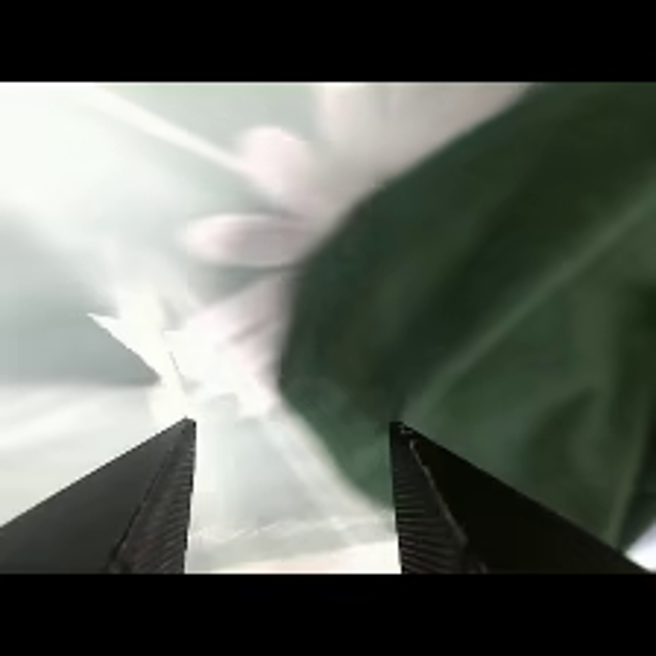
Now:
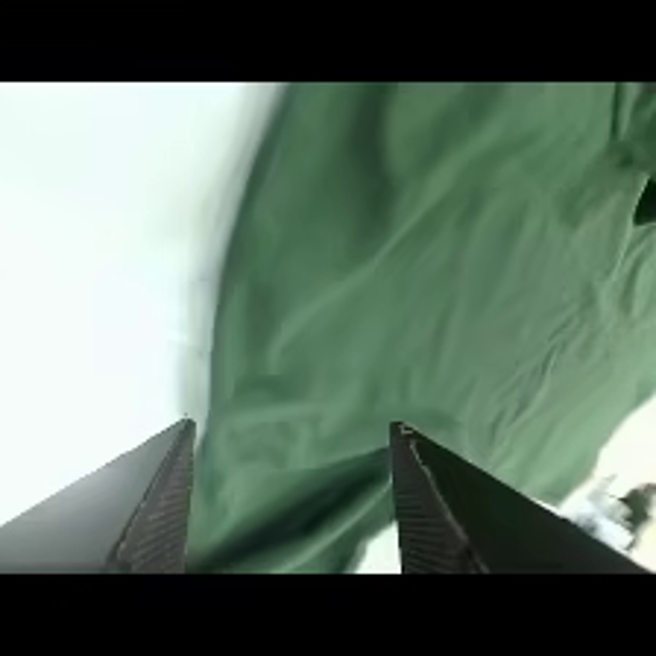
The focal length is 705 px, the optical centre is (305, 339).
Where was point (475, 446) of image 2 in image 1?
[604, 349]
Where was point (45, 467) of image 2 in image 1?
out of view
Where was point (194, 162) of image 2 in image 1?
out of view
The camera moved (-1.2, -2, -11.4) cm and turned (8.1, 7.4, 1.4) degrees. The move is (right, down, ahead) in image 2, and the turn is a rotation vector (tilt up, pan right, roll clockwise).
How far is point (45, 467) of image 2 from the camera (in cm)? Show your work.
Same point in image 1: out of view, so can't triangulate
Depth by eye ≈ 22.1 cm
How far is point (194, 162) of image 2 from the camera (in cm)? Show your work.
Same point in image 1: out of view, so can't triangulate
Depth by eye ≈ 19.8 cm
